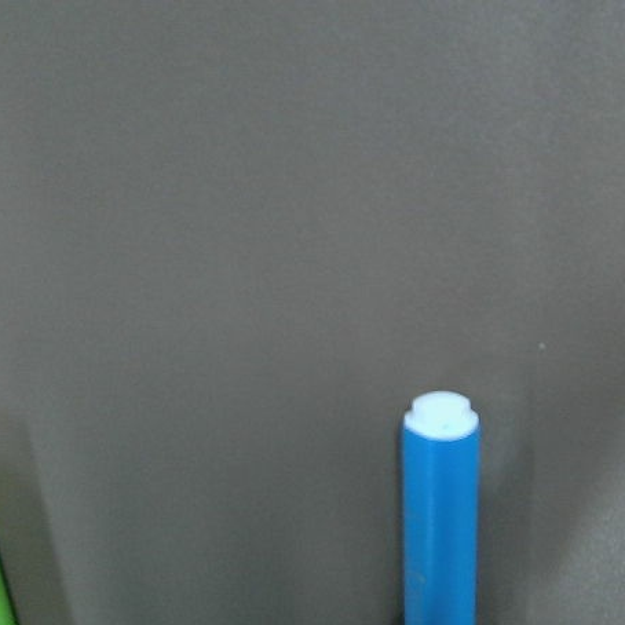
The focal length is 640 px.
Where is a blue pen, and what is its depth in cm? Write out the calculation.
Position in the image: (442, 430)
Edge pixels: (405, 525), (475, 525)
Size in the image = 475 - 405 = 70 px
Actual size: about 1.5 cm
Distance = focal length * actual size / size in the image = 640 * 1.5 / 70 = 13.7 cm
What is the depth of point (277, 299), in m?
0.138
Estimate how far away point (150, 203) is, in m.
0.135
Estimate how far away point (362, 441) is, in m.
0.144
